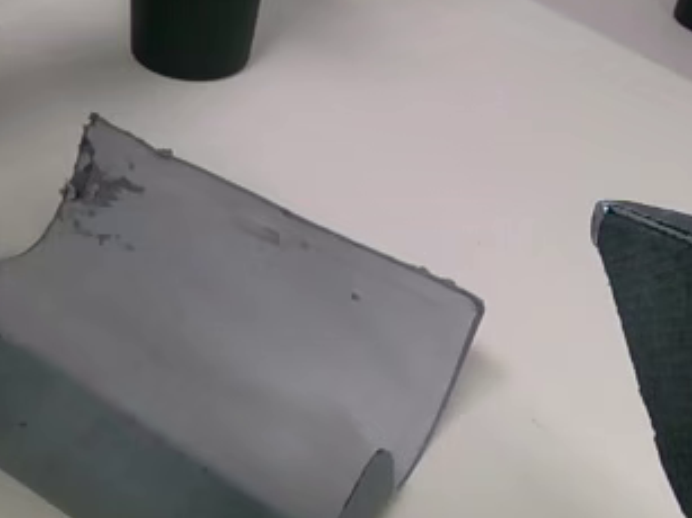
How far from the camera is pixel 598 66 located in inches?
19.96

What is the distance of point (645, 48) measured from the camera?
21.26 inches

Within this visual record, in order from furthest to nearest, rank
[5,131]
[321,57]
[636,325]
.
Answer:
[321,57] > [5,131] > [636,325]

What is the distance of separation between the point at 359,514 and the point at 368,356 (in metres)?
0.063

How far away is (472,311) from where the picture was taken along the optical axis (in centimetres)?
25.9

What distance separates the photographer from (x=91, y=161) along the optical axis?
0.298 meters

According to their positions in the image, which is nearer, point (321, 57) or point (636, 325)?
point (636, 325)

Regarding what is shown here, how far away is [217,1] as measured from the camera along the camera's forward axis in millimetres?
390

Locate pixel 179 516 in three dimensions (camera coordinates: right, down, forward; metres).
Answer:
(-0.039, 0.060, 0.209)

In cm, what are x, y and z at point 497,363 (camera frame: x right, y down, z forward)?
(4.8, 3.3, 30.4)

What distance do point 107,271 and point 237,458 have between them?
0.272ft

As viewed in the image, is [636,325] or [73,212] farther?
[73,212]

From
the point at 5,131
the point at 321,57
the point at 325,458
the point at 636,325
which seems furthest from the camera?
the point at 321,57

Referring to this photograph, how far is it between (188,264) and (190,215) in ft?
0.054

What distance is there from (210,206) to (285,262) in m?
0.031

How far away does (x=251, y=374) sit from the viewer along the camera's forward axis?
275 mm

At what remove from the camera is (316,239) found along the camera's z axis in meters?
0.273

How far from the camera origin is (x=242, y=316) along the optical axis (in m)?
0.287

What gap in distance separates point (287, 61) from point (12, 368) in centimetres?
26.3

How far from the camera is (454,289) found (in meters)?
0.259

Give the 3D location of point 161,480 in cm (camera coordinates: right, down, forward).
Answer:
(-4.4, 5.2, 21.0)

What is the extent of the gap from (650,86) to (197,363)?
1.077 ft

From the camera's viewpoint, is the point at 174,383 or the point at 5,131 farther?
the point at 5,131
